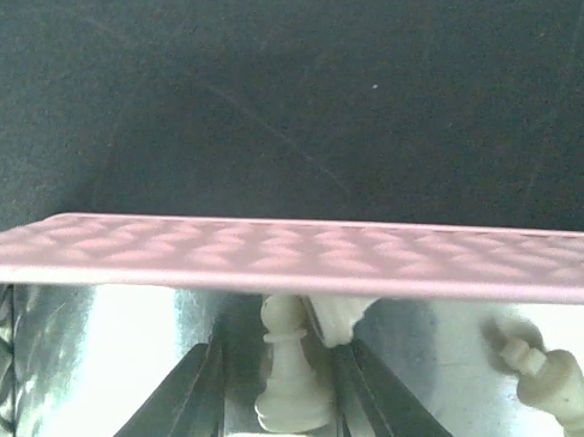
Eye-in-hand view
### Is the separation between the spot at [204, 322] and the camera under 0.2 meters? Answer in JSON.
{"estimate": true}

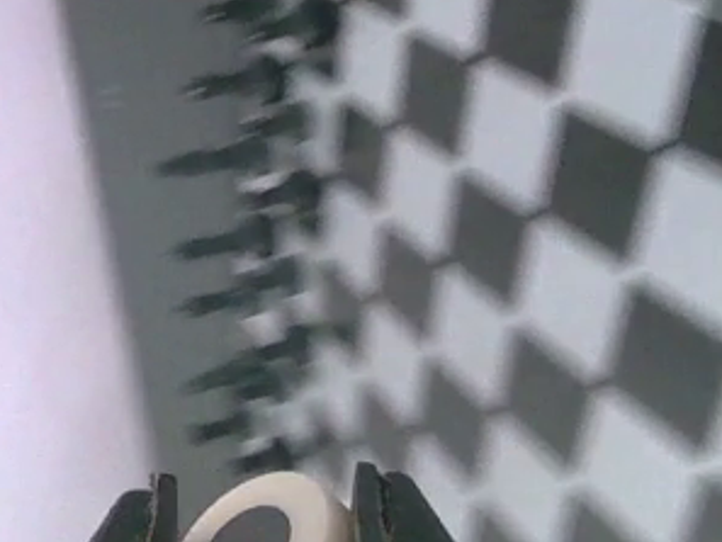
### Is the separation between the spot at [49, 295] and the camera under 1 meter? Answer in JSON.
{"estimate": true}

